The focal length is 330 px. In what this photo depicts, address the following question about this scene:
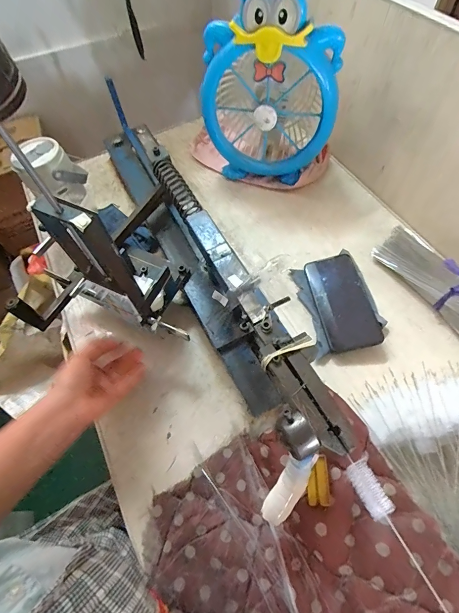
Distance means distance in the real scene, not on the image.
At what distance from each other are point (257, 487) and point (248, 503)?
2.1 centimetres

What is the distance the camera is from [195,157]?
703mm

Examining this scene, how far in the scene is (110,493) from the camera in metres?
0.458

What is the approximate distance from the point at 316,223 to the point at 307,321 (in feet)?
0.675

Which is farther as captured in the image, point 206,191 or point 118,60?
point 118,60

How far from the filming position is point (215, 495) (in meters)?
0.401

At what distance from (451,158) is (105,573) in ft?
2.055

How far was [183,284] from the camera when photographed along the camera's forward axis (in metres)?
0.498

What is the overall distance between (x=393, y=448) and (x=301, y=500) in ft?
0.418

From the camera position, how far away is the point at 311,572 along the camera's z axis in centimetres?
35.1

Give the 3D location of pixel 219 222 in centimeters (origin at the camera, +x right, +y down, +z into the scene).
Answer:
(-1.8, -15.7, 61.7)

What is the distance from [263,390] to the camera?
0.426 metres

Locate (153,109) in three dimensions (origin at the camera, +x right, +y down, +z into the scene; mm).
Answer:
(-245, -632, 1054)

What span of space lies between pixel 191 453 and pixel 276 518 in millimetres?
144

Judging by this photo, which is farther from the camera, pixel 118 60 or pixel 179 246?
pixel 118 60

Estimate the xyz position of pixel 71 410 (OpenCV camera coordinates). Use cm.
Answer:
(-17.5, 11.5, 36.4)

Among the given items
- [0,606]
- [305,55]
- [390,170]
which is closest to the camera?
[0,606]

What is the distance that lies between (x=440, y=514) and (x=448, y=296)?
0.280 m

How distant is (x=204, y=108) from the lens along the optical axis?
557 mm

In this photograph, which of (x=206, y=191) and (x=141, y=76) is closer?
(x=206, y=191)

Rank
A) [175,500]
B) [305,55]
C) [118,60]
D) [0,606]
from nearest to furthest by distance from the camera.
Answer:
[0,606]
[175,500]
[305,55]
[118,60]

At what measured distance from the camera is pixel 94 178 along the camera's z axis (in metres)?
0.714

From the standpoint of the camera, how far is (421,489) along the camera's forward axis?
0.374 m
